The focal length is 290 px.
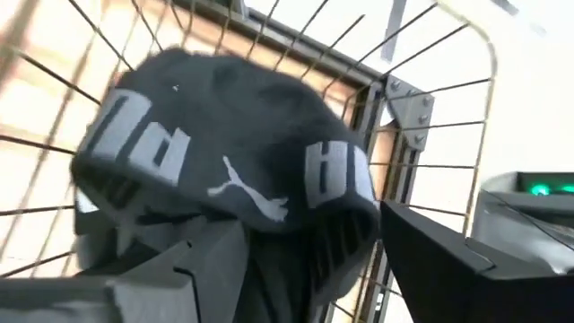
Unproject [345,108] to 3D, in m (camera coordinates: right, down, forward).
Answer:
(0.047, -0.047, 0.257)

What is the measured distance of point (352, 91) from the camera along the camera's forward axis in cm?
26.5

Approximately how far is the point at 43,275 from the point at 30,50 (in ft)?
0.491

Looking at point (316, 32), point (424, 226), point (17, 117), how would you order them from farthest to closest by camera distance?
point (316, 32) > point (17, 117) > point (424, 226)

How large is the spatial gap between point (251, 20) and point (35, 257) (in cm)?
22.3

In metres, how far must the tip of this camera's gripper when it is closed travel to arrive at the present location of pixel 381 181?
0.163

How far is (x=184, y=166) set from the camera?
0.319ft

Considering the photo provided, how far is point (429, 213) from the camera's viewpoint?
0.277 meters

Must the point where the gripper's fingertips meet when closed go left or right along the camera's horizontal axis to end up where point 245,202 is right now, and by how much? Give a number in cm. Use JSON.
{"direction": "left", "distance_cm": 2.6}

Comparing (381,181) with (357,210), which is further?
(381,181)

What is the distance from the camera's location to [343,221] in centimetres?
10.0

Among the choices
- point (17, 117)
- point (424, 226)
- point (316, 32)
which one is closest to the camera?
point (424, 226)

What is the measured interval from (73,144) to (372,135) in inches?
8.97

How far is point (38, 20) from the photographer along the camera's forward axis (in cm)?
19.4

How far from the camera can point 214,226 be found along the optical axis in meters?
0.081

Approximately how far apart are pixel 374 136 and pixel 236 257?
196 mm

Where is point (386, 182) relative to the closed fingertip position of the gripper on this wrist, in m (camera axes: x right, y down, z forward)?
(0.072, 0.000, 0.149)

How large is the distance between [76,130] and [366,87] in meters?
0.227

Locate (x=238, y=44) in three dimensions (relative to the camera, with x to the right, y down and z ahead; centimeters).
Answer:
(-4.3, -9.3, 23.0)

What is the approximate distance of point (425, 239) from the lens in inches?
2.98

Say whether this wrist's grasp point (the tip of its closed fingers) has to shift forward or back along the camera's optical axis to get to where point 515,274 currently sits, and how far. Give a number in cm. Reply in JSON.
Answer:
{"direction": "back", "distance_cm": 5.4}

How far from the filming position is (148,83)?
10.6 centimetres

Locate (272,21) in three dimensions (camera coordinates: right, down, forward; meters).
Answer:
(-0.016, -0.110, 0.227)

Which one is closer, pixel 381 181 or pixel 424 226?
pixel 424 226

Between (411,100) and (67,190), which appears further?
(411,100)

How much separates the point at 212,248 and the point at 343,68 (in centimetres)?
21.8

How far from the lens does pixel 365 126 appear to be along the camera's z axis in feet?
0.821
